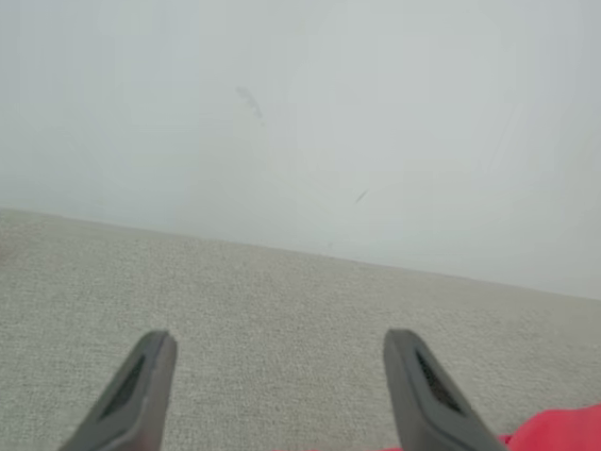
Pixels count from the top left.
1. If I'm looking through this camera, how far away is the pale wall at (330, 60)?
about 23.3 in
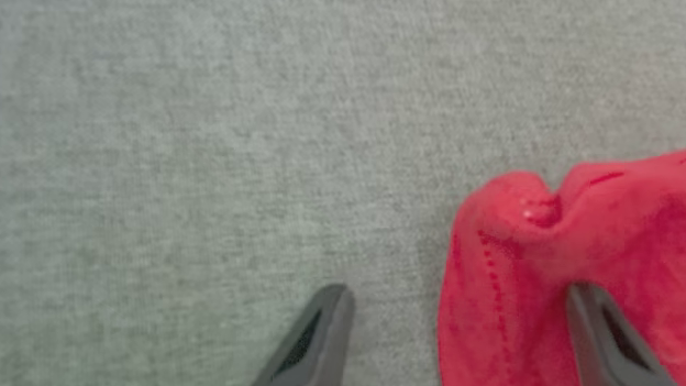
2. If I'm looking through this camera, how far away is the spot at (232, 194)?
about 4.3 in
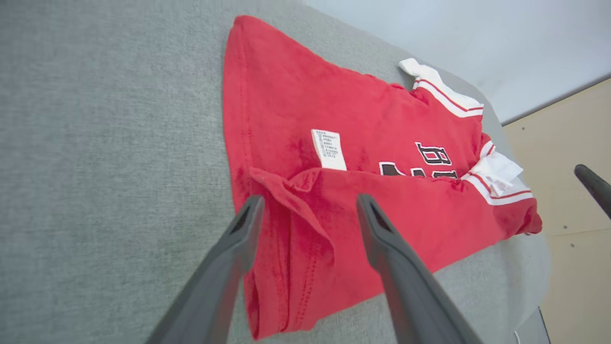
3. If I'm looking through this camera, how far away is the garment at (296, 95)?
about 7.7 in
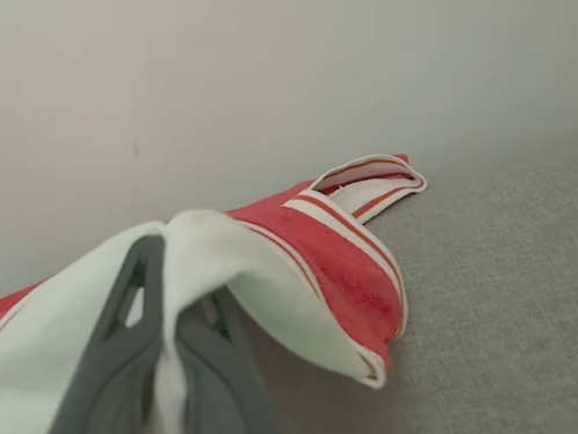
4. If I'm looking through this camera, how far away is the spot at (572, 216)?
about 11.1 in
